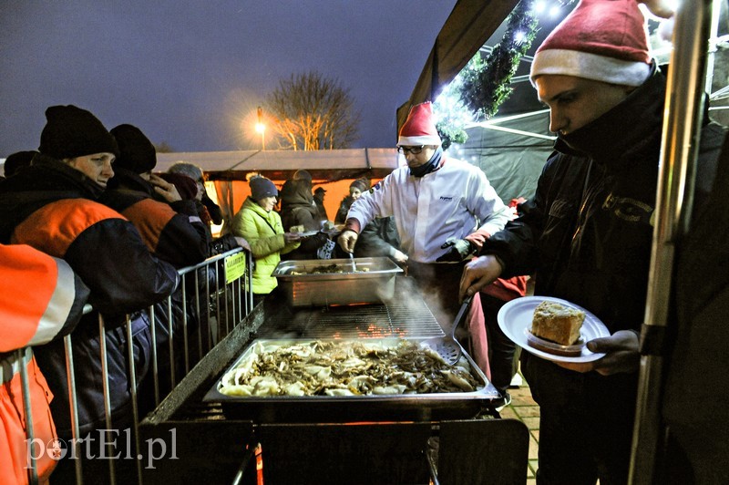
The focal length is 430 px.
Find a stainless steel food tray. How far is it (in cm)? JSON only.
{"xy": [355, 403], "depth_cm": 80.0}
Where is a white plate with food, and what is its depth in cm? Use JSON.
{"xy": [544, 347], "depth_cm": 74.4}
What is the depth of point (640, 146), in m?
0.726
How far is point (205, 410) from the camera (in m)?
0.863
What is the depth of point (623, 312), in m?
0.759
